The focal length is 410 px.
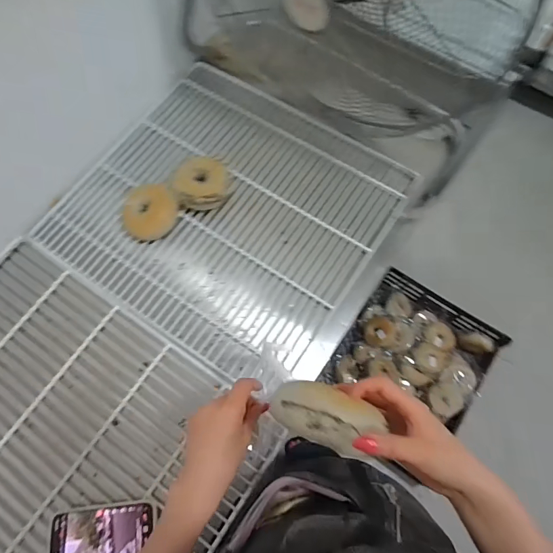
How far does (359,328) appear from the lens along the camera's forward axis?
1431mm

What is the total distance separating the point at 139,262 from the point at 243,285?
198mm

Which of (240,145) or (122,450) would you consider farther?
(240,145)

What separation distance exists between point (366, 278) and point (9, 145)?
25.83 inches

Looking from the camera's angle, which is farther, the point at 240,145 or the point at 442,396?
the point at 442,396

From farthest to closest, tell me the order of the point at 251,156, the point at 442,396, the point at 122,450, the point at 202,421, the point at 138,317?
the point at 442,396 → the point at 251,156 → the point at 138,317 → the point at 122,450 → the point at 202,421

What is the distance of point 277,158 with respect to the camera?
816 mm

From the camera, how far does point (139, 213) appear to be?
0.74 m

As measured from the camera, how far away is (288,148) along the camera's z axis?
0.82 metres

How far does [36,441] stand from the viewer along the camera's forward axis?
64.8 centimetres

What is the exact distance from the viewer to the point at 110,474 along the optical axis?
62.5 cm

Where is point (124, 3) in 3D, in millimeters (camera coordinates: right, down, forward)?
(-263, -472, 699)

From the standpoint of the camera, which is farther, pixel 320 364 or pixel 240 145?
pixel 240 145

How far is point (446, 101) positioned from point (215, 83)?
50.3 cm

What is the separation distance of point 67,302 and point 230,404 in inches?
17.99

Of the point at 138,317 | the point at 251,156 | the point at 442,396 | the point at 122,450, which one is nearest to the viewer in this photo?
the point at 122,450

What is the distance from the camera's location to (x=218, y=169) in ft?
2.51

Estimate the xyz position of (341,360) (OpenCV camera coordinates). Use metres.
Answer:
(0.222, 0.286, 1.375)

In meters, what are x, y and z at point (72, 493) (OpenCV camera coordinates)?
(-0.309, 0.328, 0.612)

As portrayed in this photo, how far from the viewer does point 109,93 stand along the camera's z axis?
802 millimetres

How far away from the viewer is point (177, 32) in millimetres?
821

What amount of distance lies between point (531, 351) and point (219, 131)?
2.11m

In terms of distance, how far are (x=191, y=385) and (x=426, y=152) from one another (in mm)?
646
